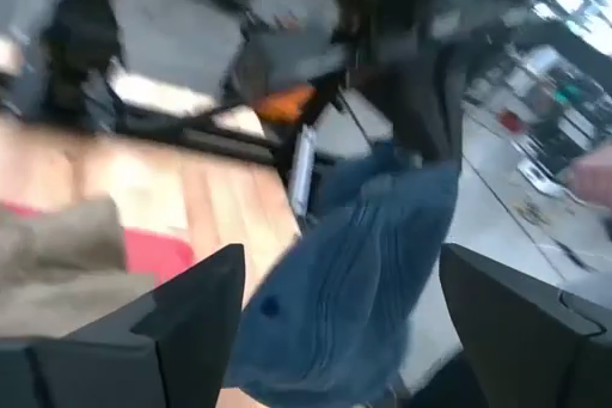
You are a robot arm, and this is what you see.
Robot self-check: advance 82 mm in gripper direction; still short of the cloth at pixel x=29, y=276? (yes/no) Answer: yes
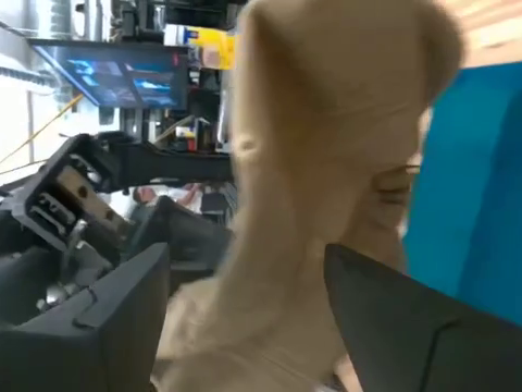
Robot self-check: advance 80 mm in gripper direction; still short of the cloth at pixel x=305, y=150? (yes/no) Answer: no
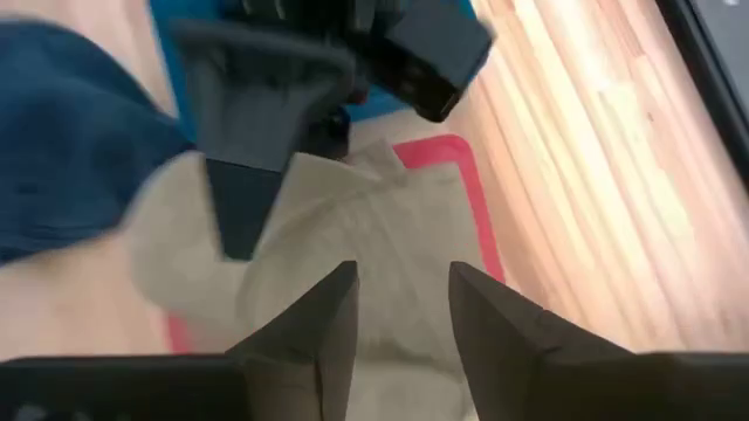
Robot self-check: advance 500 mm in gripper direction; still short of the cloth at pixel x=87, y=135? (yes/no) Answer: no
